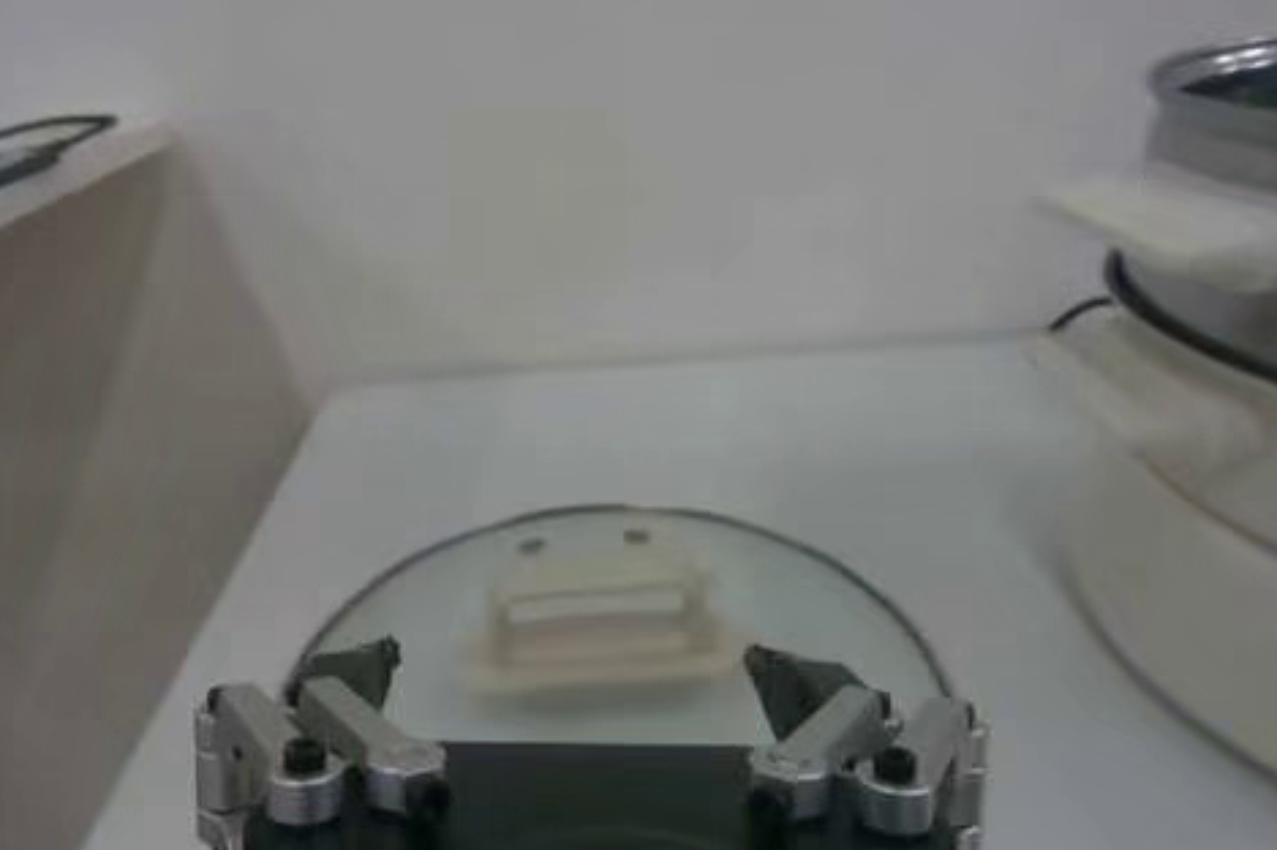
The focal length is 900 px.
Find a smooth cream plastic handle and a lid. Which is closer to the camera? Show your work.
Smooth cream plastic handle: at (1248, 238), depth ≈ 24.7 cm
Lid: at (575, 619), depth ≈ 36.3 cm
Compare the depths: 24.7 < 36.3
Closer to the camera: smooth cream plastic handle
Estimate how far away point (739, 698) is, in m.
0.370
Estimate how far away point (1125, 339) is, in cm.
32.0
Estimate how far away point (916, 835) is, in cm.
14.2
